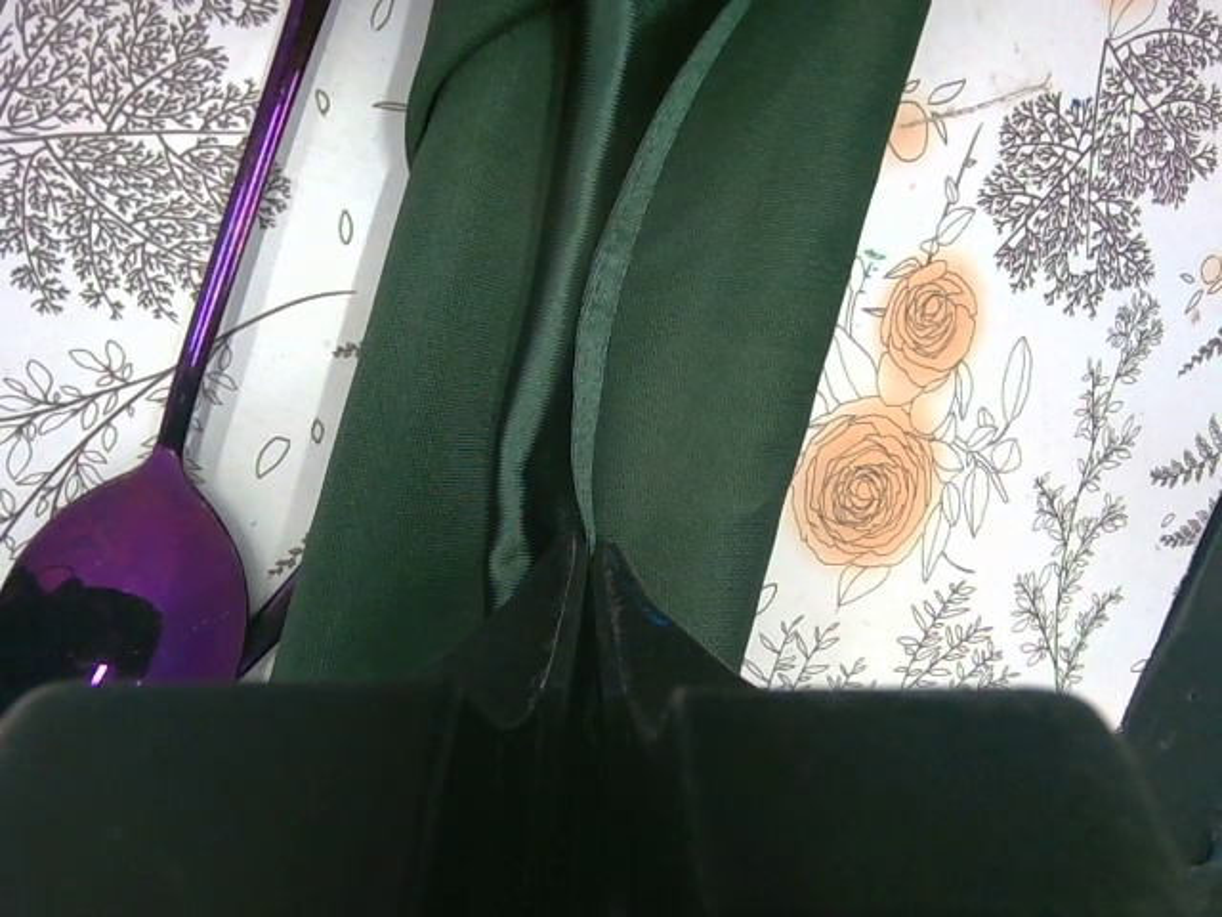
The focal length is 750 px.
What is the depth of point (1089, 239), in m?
0.183
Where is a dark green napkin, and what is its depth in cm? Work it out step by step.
Location: (642, 182)
Endpoints: (380, 286), (814, 389)
Span in the image = √((814 − 380)² + (389 − 286)²) = 446 px
Physical span ≈ 9.0 cm
Distance = focal length × physical span ÷ span in the image = 750 × 9.0 ÷ 446 = 15.1 cm
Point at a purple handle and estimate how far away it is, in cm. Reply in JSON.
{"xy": [249, 180], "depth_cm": 12.6}
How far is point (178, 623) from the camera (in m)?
0.121
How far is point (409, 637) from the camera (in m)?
0.143
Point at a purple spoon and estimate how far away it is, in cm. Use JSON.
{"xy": [128, 583], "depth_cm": 11.9}
